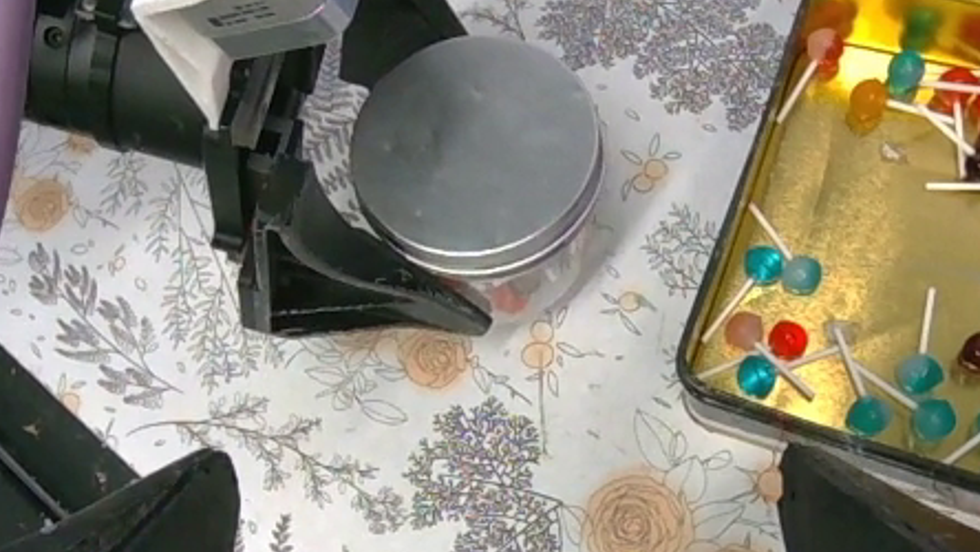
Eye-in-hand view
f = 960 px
side offset from the gripper to the gold tin near (901, 241) - Right 149 millimetres.
the lid near (477, 144) axial distance ahead of gripper - 169 millimetres.
the gold tin near (901, 241) distance along gripper axis - 182 millimetres.
lateral correction for the lid near (477, 144) - Left 10 millimetres.
